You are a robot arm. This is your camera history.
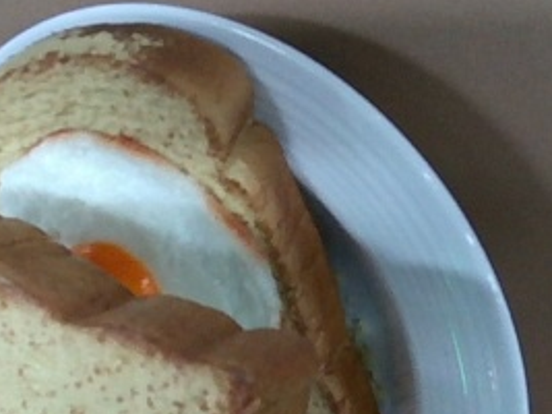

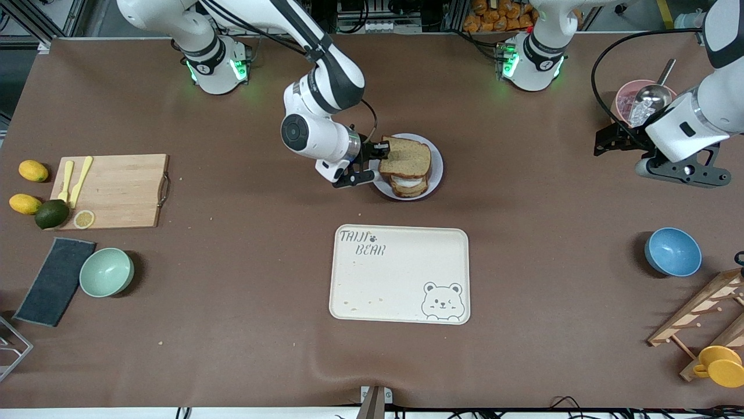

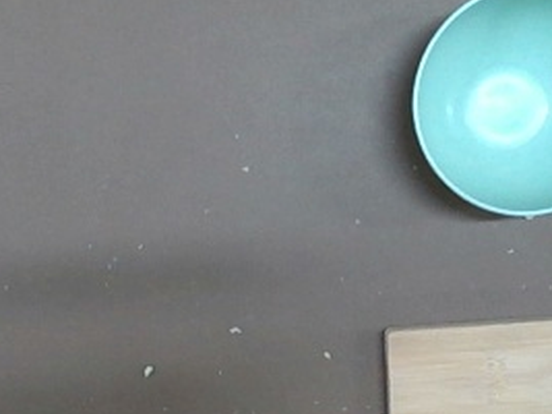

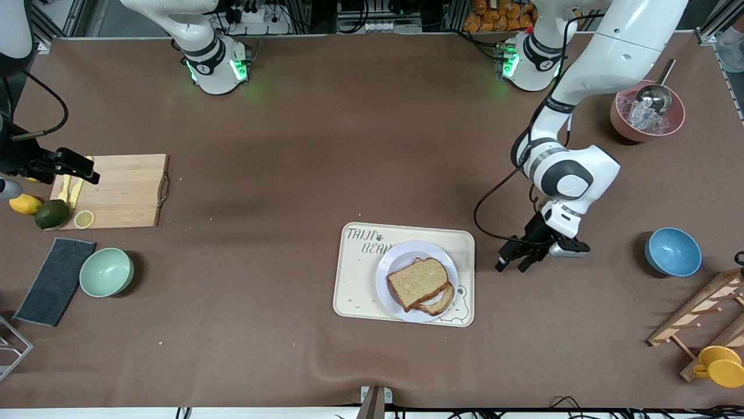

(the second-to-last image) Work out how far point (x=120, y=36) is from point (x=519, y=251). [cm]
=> 29.6 cm
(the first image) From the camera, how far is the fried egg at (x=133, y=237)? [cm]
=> 21.0 cm
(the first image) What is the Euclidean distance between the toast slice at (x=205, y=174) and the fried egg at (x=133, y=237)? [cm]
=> 3.0 cm
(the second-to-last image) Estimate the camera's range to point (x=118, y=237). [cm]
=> 53.4 cm
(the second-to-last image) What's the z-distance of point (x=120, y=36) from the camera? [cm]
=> 52.8 cm
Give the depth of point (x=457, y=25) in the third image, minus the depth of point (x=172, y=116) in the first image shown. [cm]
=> 29.0 cm
